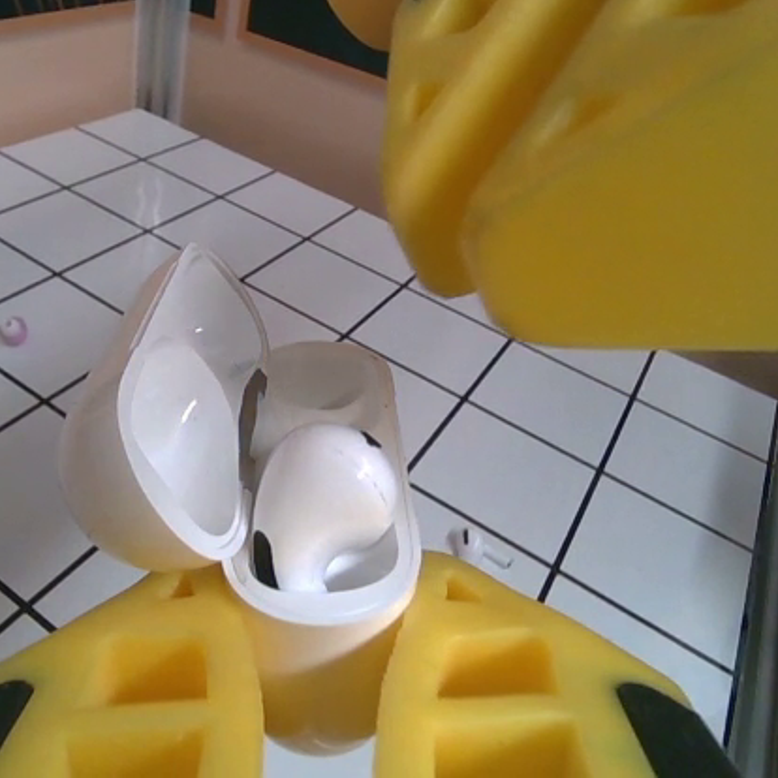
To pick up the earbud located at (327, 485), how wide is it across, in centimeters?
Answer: 1.4 centimeters.
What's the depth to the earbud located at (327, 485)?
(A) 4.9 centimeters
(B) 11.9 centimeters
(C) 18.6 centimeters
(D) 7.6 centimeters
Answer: (D)
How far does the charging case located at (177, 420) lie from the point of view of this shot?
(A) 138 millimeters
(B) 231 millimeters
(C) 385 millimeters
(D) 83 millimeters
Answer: (D)
